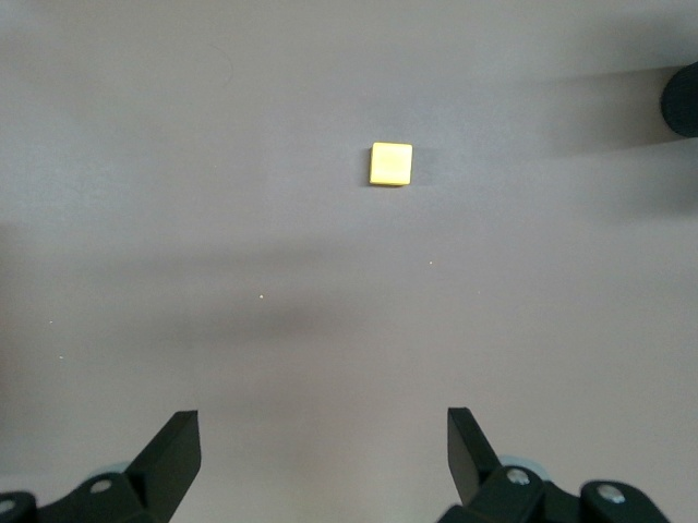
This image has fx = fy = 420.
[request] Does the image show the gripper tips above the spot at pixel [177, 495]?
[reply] yes
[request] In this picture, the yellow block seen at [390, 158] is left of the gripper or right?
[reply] right
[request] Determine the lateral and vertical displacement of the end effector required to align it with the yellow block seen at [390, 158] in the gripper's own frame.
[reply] right: 6.3cm, then up: 14.7cm
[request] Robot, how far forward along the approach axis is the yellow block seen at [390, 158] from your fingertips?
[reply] 38.2cm
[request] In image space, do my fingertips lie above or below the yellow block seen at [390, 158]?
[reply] below
